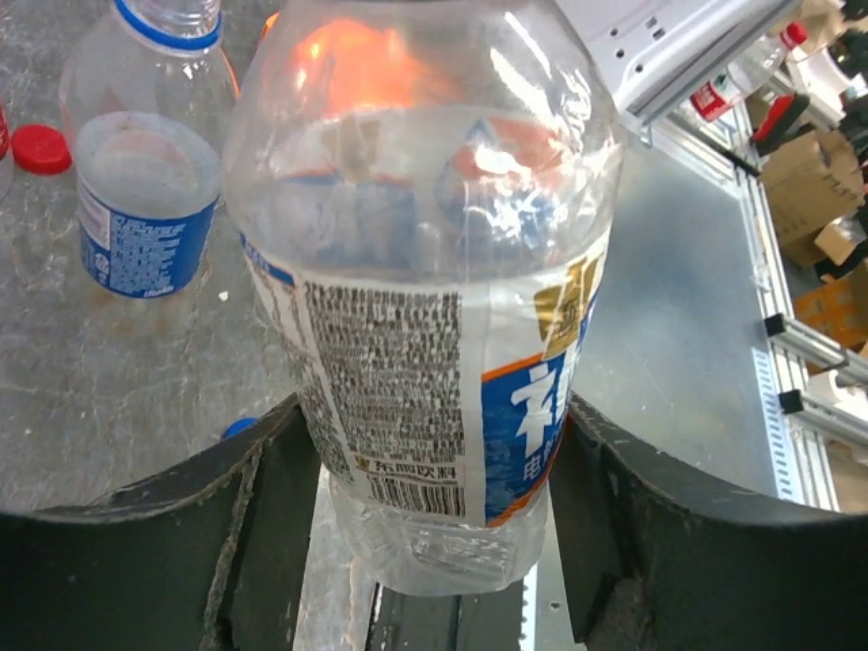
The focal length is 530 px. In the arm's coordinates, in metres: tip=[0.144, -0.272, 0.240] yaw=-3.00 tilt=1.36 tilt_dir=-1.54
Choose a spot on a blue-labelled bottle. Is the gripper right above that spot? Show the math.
Blue-labelled bottle: pixel (149, 88)
Going straight down, the gripper lands at: (271, 505)
Gap right in the picture ≈ -0.094 m
Gap up in the picture ≈ 0.104 m
Picture right, in the arm's axes = (cos(yaw), sin(yaw)) = (cos(-3.00), sin(-3.00)) = (-0.990, -0.141)
Picture up, in the arm's axes = (-sin(yaw), cos(yaw)) = (0.141, -0.990)
Move = gap right · picture right + gap up · picture up = -0.094 · (-0.990, -0.141) + 0.104 · (0.141, -0.990) = (0.108, -0.090) m
Target = tip + move = (0.144, -0.272) + (0.108, -0.090) = (0.252, -0.362) m
Distance to move = √(0.108² + (-0.090)²) = 0.141 m
Lined up (within 0.02 m)? 0.141 ≥ 0.02, so no
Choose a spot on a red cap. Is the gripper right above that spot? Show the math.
Red cap: pixel (41, 149)
Going straight down, the gripper lands at: (271, 505)
Gap right in the picture ≈ -0.177 m
Gap up in the picture ≈ 0.204 m
Picture right, in the arm's axes = (cos(yaw), sin(yaw)) = (cos(-3.00), sin(-3.00)) = (-0.990, -0.141)
Picture up, in the arm's axes = (-sin(yaw), cos(yaw)) = (0.141, -0.990)
Move = gap right · picture right + gap up · picture up = -0.177 · (-0.990, -0.141) + 0.204 · (0.141, -0.990) = (0.204, -0.177) m
Target = tip + move = (0.144, -0.272) + (0.204, -0.177) = (0.348, -0.449) m
Distance to move = √(0.204² + (-0.177)²) = 0.270 m
Lined up (within 0.02 m)? 0.270 ≥ 0.02, so no
